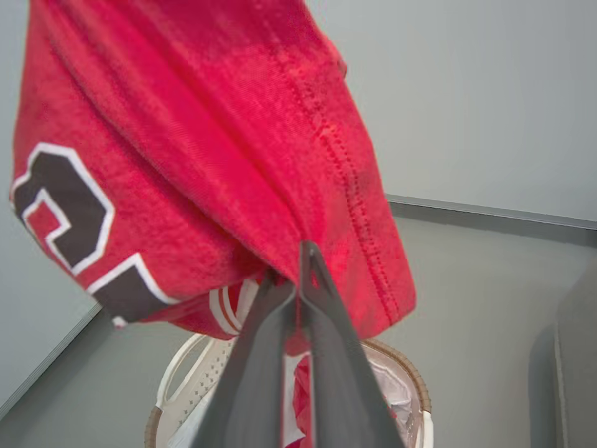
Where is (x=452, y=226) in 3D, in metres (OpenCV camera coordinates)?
(0.345, 0.005, 0.695)

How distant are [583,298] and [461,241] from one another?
0.337 m

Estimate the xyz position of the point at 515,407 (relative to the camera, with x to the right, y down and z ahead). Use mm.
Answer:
(305, 257, 425)

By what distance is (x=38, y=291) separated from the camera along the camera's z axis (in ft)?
1.579

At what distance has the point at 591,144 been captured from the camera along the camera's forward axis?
0.467 meters

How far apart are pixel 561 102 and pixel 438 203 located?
257mm

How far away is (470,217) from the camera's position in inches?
25.91

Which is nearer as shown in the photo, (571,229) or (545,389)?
(545,389)

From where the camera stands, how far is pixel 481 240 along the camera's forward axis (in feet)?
2.142

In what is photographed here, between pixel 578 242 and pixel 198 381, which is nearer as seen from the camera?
pixel 198 381

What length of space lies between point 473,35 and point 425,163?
22.2cm

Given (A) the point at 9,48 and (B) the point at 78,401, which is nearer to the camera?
(A) the point at 9,48

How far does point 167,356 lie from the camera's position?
560 mm

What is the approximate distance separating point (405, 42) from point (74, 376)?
2.736 feet

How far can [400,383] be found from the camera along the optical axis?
1.136ft

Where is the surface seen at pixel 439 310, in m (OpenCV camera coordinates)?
(0.252, 0.155, 0.549)

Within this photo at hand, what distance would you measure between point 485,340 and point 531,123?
0.354 meters

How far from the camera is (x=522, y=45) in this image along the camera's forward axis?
0.421 metres

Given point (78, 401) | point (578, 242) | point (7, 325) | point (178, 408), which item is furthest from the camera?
point (578, 242)

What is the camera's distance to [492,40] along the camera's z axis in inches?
16.96

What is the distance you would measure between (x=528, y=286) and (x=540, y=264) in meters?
0.066

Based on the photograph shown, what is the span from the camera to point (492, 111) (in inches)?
19.34

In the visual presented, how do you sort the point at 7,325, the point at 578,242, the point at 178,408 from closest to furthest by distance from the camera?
the point at 178,408, the point at 7,325, the point at 578,242
